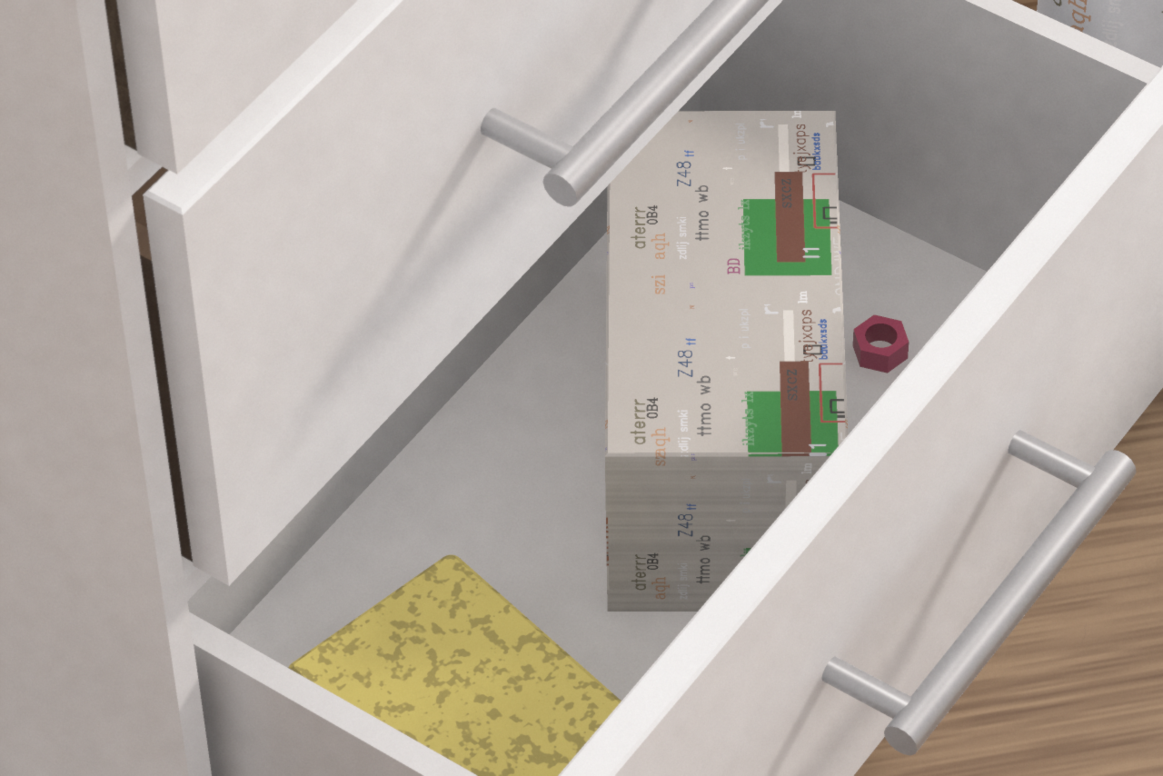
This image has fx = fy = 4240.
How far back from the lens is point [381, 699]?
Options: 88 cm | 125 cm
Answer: 125 cm
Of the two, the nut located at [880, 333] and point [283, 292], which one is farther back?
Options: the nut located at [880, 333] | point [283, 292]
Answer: the nut located at [880, 333]
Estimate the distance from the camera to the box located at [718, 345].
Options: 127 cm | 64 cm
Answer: 127 cm
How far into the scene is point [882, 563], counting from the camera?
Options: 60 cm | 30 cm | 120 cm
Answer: 120 cm
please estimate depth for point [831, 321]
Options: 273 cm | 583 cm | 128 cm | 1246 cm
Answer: 128 cm
